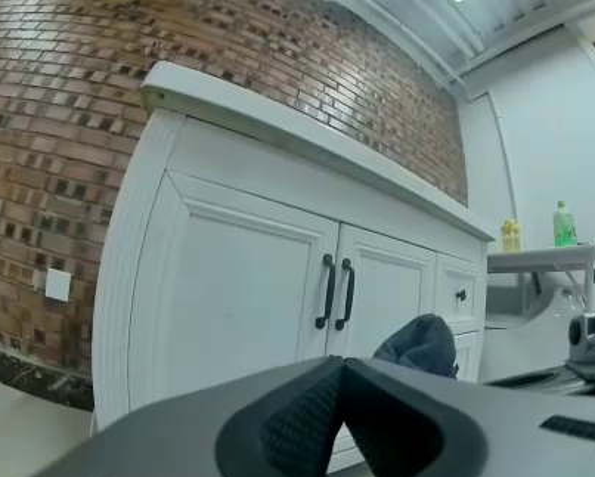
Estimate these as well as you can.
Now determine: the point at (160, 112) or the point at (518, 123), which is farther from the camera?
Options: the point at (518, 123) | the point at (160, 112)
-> the point at (518, 123)
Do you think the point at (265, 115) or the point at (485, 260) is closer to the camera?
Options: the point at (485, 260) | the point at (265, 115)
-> the point at (265, 115)
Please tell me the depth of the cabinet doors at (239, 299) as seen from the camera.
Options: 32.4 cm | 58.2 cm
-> 32.4 cm
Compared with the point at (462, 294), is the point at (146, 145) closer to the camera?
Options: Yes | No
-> Yes
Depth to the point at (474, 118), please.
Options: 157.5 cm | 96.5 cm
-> 157.5 cm
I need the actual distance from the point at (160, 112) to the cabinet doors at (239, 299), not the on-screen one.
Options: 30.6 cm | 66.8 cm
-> 30.6 cm
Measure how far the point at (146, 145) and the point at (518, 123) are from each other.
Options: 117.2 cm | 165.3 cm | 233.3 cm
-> 233.3 cm
